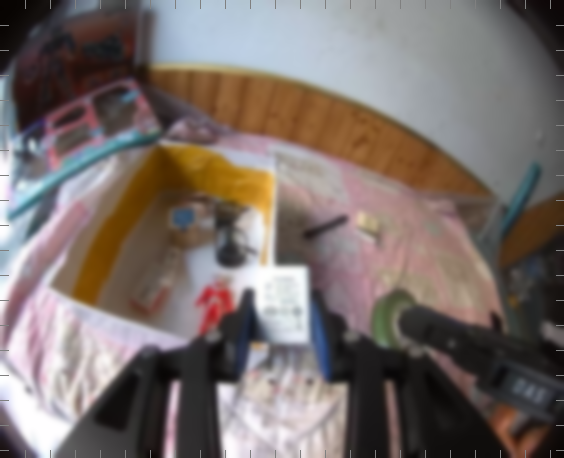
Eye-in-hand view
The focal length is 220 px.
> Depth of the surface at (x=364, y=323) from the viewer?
321 millimeters
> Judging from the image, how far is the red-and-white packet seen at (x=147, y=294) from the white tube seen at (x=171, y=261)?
60 millimeters
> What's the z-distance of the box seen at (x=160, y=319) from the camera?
242 millimeters
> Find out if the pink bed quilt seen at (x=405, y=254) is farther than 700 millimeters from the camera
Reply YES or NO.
NO
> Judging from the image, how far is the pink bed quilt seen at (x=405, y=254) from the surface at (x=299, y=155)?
434 millimeters
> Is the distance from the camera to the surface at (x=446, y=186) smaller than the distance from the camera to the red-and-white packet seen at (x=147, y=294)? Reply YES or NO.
NO
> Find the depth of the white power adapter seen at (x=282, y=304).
106 millimeters
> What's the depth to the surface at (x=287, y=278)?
112 millimeters
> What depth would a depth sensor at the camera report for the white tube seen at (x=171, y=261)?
282 millimeters
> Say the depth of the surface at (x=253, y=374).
231 millimeters
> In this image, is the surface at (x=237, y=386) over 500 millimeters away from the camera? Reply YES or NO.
NO
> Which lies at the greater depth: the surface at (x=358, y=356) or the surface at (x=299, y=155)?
The surface at (x=299, y=155)
